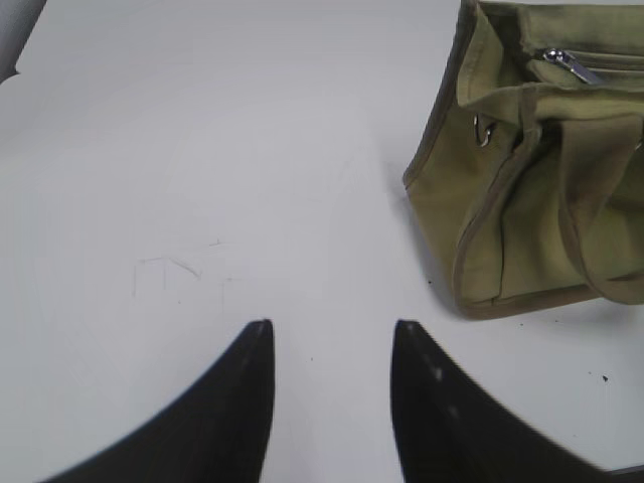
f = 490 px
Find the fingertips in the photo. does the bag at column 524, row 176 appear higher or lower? higher
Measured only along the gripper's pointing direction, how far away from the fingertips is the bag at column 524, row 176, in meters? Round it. 0.20 meters
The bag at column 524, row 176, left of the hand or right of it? right
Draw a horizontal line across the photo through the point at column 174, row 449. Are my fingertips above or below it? above
